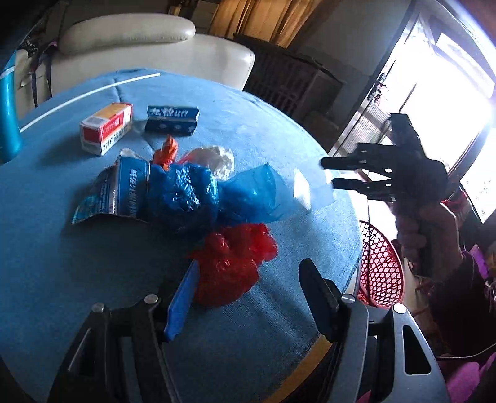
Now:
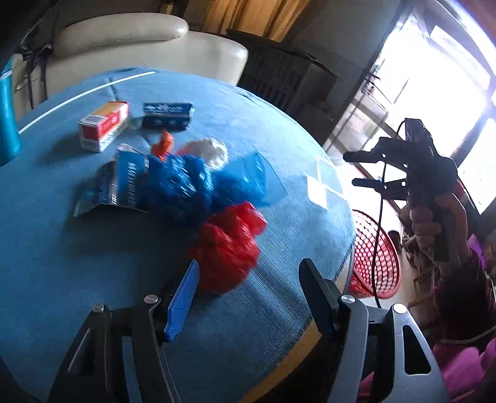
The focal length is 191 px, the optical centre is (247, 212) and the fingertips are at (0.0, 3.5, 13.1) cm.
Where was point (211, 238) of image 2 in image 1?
[215, 253]
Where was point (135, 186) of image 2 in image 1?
[136, 194]
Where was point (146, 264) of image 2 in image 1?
[147, 278]
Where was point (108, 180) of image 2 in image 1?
[108, 187]
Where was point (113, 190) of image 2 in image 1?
[113, 198]
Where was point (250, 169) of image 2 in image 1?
[259, 181]
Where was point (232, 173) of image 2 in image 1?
[240, 185]
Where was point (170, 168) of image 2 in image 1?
[175, 180]
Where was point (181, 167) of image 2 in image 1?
[186, 178]
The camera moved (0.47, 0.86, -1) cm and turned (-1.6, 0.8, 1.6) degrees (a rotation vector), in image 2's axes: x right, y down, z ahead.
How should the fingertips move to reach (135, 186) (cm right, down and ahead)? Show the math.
In image 1: (136, 194)
Lens distortion: too large to triangulate
Depth ~ 17.5 cm
Right of the camera ~ -11.9 cm
Down from the camera ~ -2.8 cm
From the fingertips = (right, down, depth) - fingertips = (-11.9, -2.8, 17.5) - (0.0, 3.5, 13.1) = (-11.9, -6.3, 4.4) cm
Would the fingertips close on that exact spot? no
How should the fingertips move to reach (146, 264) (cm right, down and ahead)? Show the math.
In image 1: (147, 278)
Lens distortion: too large to triangulate
Depth ~ 15.2 cm
Right of the camera ~ -9.2 cm
Down from the camera ~ 4.8 cm
From the fingertips = (right, down, depth) - fingertips = (-9.2, 4.8, 15.2) - (0.0, 3.5, 13.1) = (-9.2, 1.3, 2.1) cm
Would the fingertips close on that exact spot? no
